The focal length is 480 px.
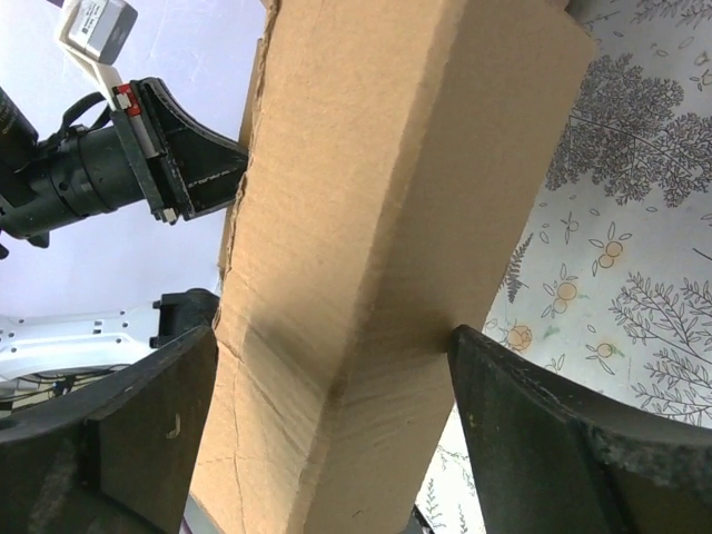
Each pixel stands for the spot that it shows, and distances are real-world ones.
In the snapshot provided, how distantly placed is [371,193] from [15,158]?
294 mm

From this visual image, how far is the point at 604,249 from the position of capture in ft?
0.941

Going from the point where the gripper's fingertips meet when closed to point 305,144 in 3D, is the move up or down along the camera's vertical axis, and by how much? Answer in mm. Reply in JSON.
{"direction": "up", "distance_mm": 54}

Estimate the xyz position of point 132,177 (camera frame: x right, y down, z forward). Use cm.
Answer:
(-15.5, -6.2, 32.8)

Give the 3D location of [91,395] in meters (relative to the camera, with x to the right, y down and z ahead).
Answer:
(-0.048, 0.023, 0.085)

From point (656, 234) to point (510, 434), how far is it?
219 millimetres

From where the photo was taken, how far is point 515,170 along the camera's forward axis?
0.136 m

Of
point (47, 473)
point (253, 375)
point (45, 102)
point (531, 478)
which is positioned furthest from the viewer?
point (45, 102)

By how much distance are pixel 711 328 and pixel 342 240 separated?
212 millimetres

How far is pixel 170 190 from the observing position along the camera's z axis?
0.335 m

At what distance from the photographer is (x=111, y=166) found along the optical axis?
32.4 centimetres

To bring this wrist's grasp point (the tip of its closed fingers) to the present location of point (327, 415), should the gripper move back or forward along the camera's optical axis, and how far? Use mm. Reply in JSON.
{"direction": "back", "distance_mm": 27}

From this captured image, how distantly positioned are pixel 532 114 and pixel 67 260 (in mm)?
796

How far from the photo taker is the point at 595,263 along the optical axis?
0.290 m

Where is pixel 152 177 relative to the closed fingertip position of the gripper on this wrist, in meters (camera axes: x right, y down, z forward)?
(-0.130, -0.081, 0.170)

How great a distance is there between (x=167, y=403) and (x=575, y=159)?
0.979 ft

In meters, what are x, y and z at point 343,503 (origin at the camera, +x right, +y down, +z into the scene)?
(-0.004, 0.069, 0.139)

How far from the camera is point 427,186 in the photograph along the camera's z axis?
0.116 metres

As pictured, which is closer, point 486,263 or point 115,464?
point 115,464

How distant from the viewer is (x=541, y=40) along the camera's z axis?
0.123 meters

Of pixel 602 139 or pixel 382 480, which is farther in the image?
pixel 602 139

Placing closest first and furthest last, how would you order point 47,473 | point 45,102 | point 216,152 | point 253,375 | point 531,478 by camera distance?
1. point 47,473
2. point 531,478
3. point 253,375
4. point 216,152
5. point 45,102

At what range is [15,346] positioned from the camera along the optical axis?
480 mm

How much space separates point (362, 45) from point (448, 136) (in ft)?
0.104

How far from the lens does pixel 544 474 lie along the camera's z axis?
82 millimetres

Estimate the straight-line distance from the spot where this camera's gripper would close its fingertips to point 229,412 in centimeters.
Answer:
4.4

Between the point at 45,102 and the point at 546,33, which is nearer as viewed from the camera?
the point at 546,33
